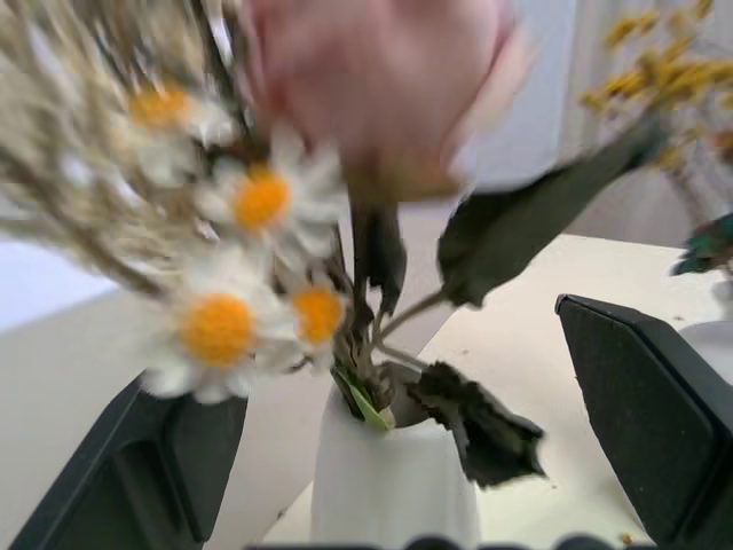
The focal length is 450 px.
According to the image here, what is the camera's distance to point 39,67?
6.4 centimetres

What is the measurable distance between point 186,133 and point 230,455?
0.058m

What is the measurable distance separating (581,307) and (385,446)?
7.0 cm

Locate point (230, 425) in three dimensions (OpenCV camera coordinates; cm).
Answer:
(-2.6, 2.8, 8.6)

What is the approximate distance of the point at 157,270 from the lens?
69 millimetres

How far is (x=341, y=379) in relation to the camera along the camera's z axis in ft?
0.424

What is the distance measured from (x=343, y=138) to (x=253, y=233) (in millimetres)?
22

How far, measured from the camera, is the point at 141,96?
0.066m

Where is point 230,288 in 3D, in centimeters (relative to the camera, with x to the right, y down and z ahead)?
(-1.9, 0.2, 6.5)

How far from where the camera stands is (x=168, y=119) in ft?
0.219

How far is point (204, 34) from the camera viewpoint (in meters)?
0.070

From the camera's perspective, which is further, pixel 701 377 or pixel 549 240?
pixel 549 240

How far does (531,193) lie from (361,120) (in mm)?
40

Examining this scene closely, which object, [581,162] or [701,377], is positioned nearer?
[701,377]

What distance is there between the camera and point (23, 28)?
0.206 feet

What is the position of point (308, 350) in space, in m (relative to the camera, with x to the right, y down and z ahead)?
(-0.010, 0.012, 0.077)

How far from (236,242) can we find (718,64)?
0.205m

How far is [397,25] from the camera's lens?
0.227 ft

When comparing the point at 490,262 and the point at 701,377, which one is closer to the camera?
the point at 701,377

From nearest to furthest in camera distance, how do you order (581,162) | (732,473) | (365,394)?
(732,473) < (581,162) < (365,394)

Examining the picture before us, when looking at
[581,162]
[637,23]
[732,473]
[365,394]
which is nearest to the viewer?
[732,473]

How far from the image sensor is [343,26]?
0.068 metres
